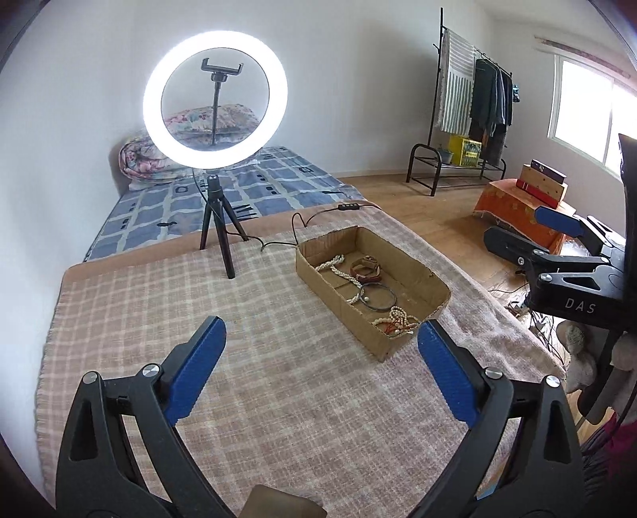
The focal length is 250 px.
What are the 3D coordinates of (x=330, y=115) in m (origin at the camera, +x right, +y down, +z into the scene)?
(0.082, -1.031, 1.669)

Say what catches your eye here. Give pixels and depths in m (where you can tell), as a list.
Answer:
- shallow cardboard tray (432, 297): 0.413 m
- white pearl necklace (333, 266)
- clothes rack (478, 100): 1.572 m
- mattress (239, 191): 0.890 m
- brown strap watch (364, 268): 0.504 m
- tripod (215, 100): 0.334 m

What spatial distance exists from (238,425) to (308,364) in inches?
5.32

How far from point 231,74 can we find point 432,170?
7.993 feet

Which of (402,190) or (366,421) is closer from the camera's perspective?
(366,421)

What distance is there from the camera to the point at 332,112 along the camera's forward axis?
165.9 cm

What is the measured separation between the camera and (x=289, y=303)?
425mm

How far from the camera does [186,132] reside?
89.0 cm

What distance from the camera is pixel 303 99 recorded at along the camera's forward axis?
1.516 metres

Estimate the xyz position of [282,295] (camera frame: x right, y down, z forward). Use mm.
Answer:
(-67, 80, 440)

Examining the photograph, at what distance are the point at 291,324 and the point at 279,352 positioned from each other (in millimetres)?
57

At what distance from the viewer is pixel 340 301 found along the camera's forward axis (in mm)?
365

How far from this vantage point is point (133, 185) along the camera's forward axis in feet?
2.926

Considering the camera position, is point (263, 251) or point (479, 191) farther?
point (479, 191)

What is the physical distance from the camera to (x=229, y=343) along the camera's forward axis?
0.347 meters

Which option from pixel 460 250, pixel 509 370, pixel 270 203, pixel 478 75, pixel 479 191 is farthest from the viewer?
pixel 479 191

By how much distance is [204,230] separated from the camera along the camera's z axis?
517 mm

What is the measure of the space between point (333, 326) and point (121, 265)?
1.711 ft
